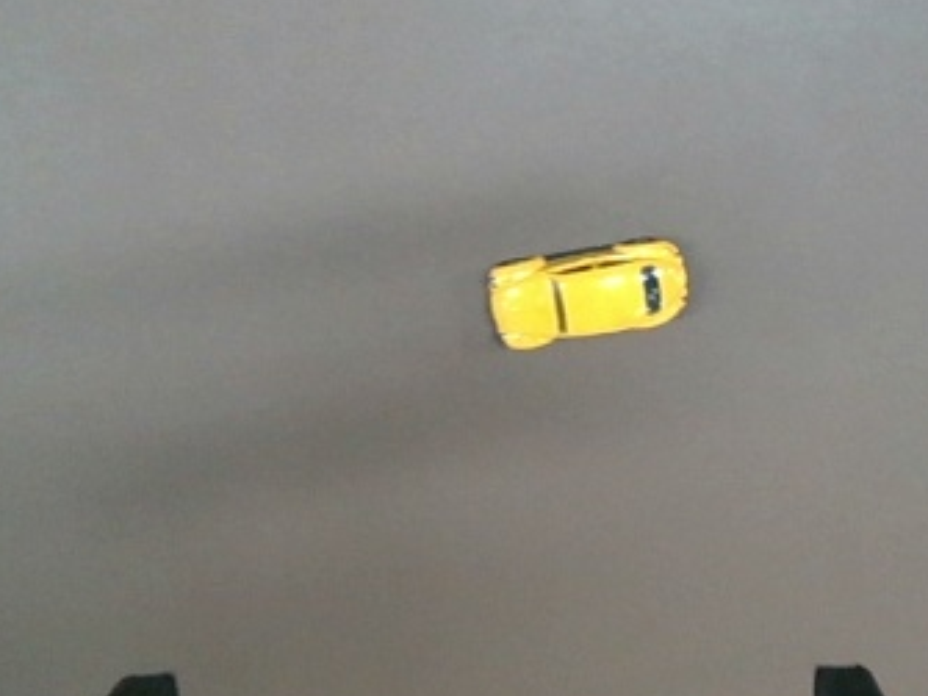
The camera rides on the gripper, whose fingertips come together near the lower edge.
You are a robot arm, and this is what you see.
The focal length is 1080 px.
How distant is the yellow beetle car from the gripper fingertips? 41.5 centimeters
